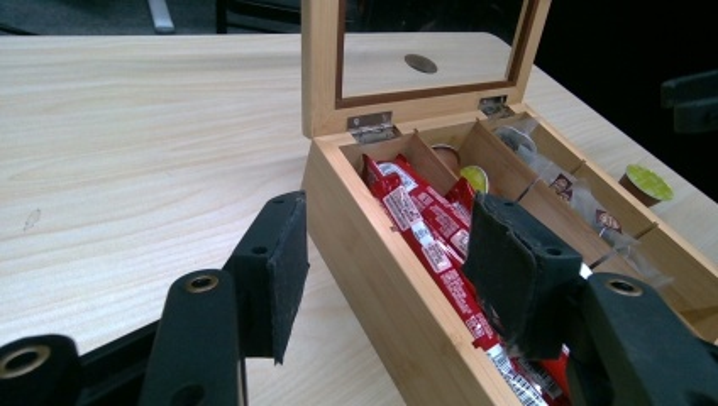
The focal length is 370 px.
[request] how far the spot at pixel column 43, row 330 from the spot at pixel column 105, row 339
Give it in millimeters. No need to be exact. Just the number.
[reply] 30
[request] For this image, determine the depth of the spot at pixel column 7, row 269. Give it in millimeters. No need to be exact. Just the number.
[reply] 205
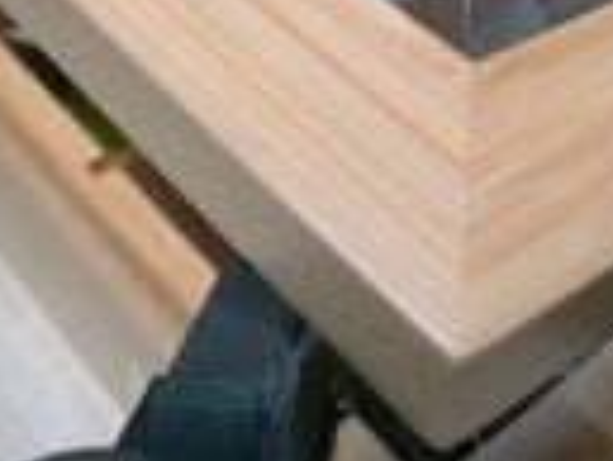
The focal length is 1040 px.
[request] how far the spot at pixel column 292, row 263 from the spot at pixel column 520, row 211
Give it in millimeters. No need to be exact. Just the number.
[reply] 18
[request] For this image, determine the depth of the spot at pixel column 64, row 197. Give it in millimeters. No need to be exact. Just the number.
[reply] 141
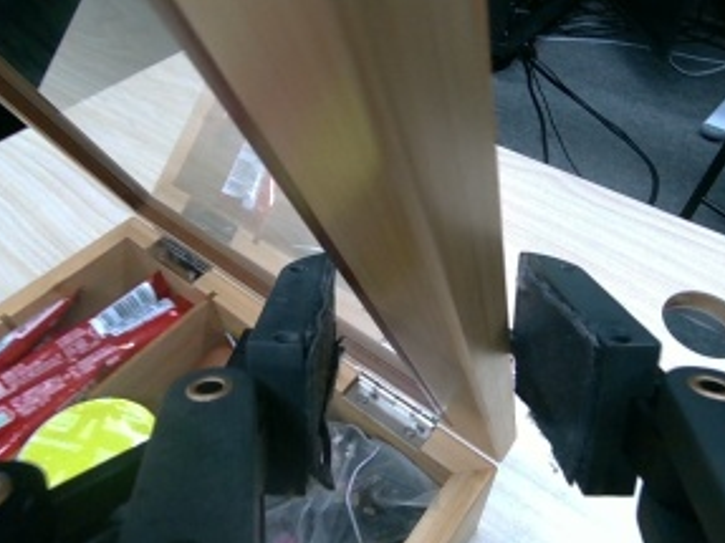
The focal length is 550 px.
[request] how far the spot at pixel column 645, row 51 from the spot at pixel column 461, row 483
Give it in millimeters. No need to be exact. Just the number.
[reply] 1958
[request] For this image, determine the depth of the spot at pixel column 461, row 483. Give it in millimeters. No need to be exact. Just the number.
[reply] 200
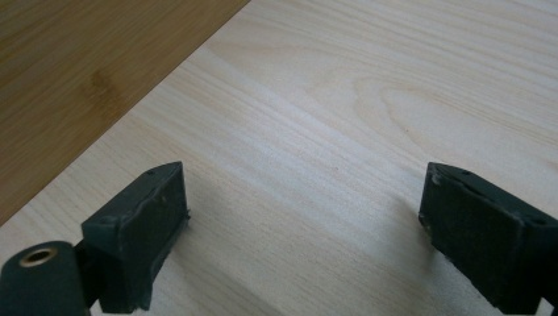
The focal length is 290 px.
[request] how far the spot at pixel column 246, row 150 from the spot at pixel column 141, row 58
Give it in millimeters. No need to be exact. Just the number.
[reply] 57
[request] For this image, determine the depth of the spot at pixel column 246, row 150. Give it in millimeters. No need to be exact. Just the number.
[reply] 114
